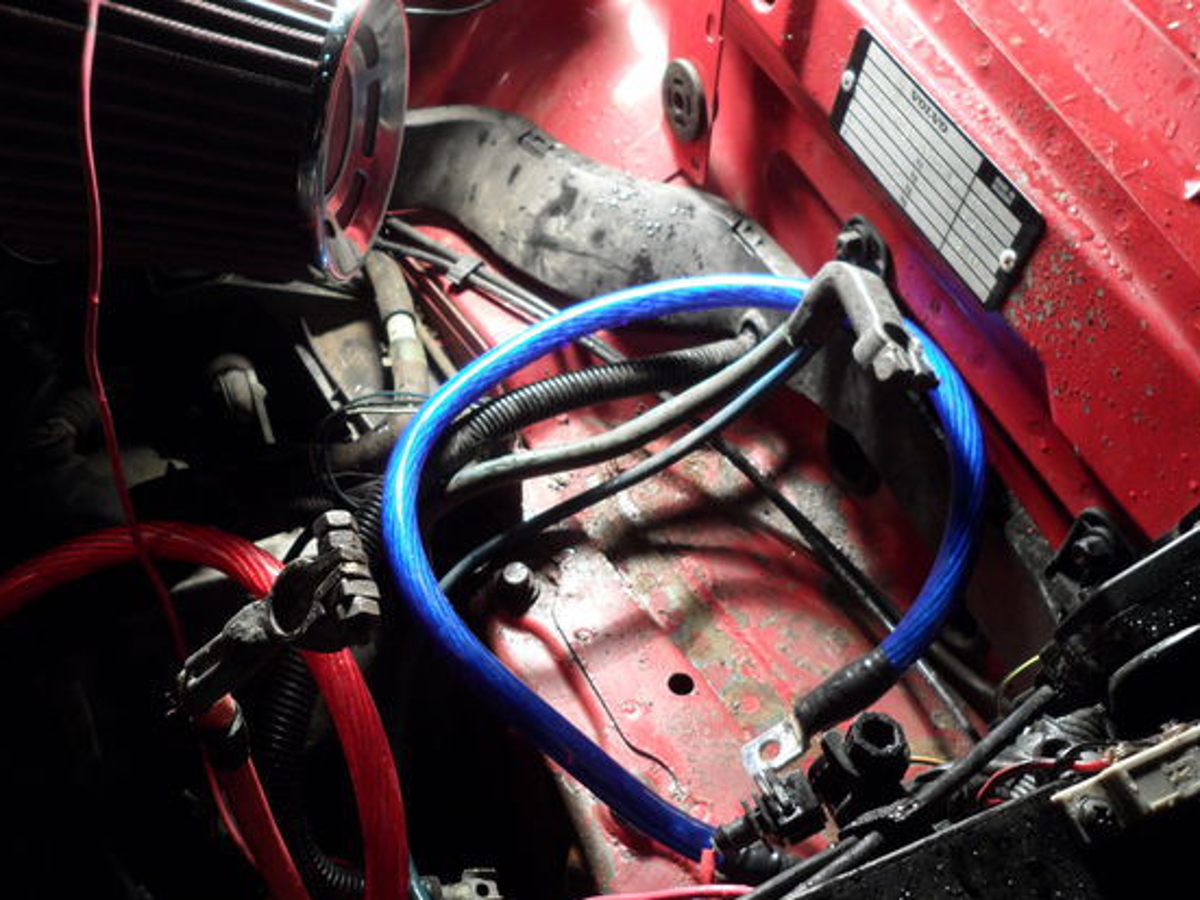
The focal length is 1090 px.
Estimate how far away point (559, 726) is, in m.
0.468
